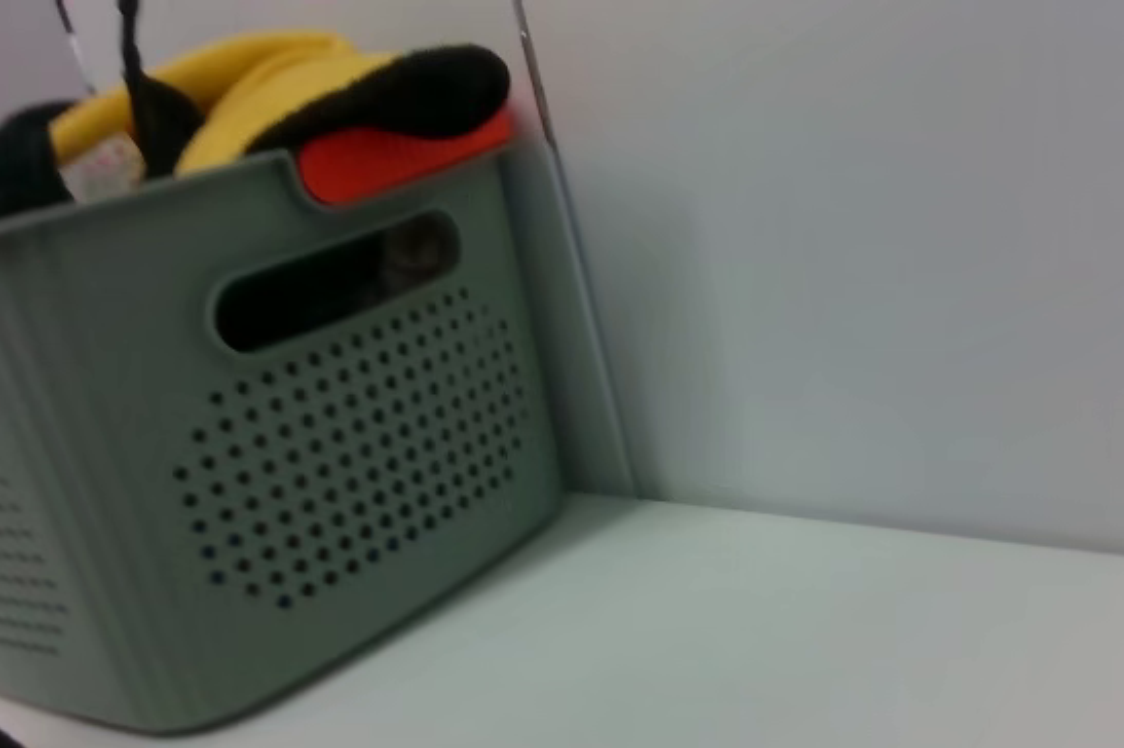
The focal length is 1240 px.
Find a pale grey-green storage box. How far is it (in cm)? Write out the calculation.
Position in the image: (167, 522)
Edge pixels: (159, 183), (262, 701)
Size in the image = √((262 − 159)² + (701 − 183)²) = 528 px
True size ≈ 19.7 cm
Distance from the camera = focal length × true size / size in the image = 1240 × 19.7 / 528 = 46.3 cm
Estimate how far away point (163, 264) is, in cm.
42.2
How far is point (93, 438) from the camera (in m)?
0.42
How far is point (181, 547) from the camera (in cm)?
45.1
